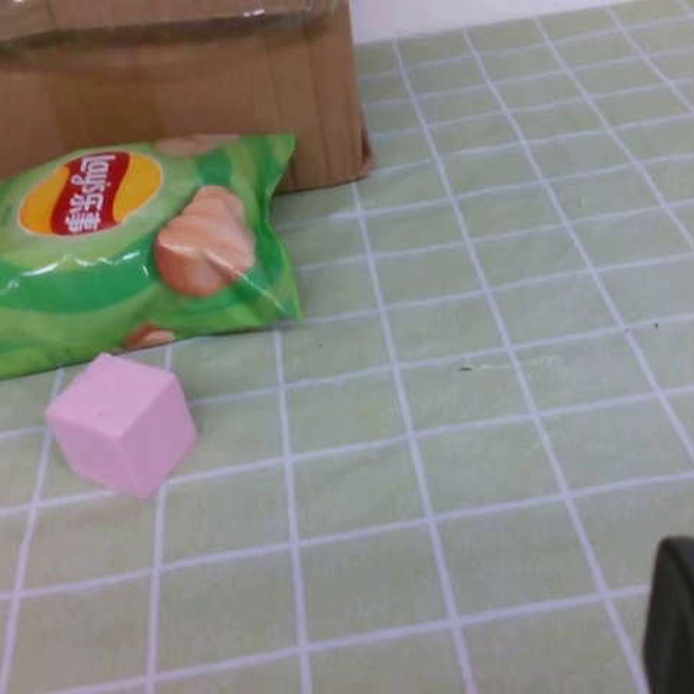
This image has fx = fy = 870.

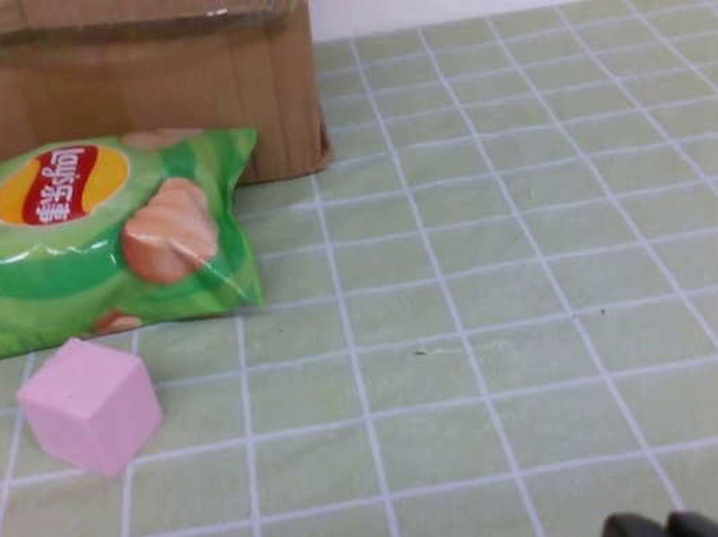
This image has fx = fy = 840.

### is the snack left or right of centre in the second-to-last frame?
left

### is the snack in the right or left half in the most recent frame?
left

